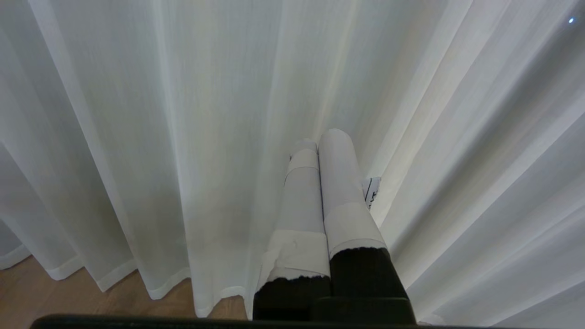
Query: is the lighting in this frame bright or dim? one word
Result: Dim
Query: What's the camera's distance to point <327, 115>?
Result: 50.5 cm
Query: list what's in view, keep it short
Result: white curtain, brown floor, white-wrapped gripper fingers
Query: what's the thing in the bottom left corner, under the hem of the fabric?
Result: It's a brown floor that looks like wood.
Query: For point <124, 287> and point <358, 101>, whose distance to the camera is larger?
Result: point <124, 287>
Query: Is distance camera to the floor @ <69, 297> smaller than 150 cm?
Result: yes
Query: Straight-line distance, the floor @ <69, 297> to point <358, 101>?
Result: 110.7 cm
